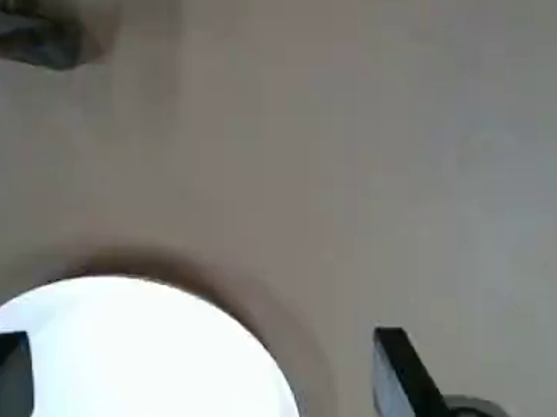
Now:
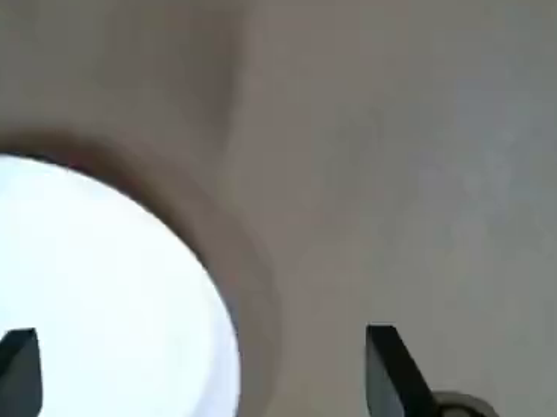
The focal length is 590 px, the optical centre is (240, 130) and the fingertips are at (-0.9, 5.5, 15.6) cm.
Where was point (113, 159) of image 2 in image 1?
[193, 270]
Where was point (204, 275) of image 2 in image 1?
[270, 360]
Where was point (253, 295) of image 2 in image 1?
[311, 375]
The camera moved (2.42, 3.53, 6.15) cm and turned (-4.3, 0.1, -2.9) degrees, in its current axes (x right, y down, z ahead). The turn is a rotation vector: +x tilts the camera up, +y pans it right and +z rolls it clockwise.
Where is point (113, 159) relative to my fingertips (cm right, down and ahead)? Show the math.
Same point in image 1: (193, 270)
Lens distortion: small
Without the rotation = (193, 270) rotated by (4.3, -0.1, 2.9) degrees = (187, 221)
Shift in x = 187 - 113 = 74 px
Pixels from centre = 187 - 240 = -53 px
Depth = (focal length * move right - pixels from centre * move ahead) / shift = (590 * 2.42 - (-53) * 6.15) / 74 = (1427.8 - (-325.95)) / 74 = 1753.75 / 74 = 23.7 cm
Right of the camera = (x - centre x) * depth / focal length = (113 - 240) * 23.7 / 590 = -5.1 cm
Down from the camera = (y - centre y) * depth / focal length = (159 - 130) * 23.7 / 590 = 1.2 cm
From the fingertips = (right, down, depth) - fingertips = (-5.1, 1.2, 23.7) - (-0.9, 5.5, 15.6) = (-4.2, -4.3, 8.1) cm
Between the fingers? no
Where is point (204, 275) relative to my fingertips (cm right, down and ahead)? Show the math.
Same point in image 1: (270, 360)
Lens distortion: small
Without the rotation = (270, 360) rotated by (4.3, -0.1, 2.9) degrees = (258, 312)
Shift in x = 258 - 204 = 54 px
Pixels from centre = 258 - 240 = 18 px
Depth = (focal length * move right - pixels from centre * move ahead) / shift = (590 * 2.42 - 18 * 6.15) / 54 = (1427.8 - 110.7) / 54 = 1317.1 / 54 = 24.4 cm
Right of the camera = (x - centre x) * depth / focal length = (204 - 240) * 24.4 / 590 = -1.5 cm
Down from the camera = (y - centre y) * depth / focal length = (275 - 130) * 24.4 / 590 = 6.0 cm
From the fingertips = (right, down, depth) - fingertips = (-1.5, 6.0, 24.4) - (-0.9, 5.5, 15.6) = (-0.6, 0.5, 8.8) cm
Between the fingers? no
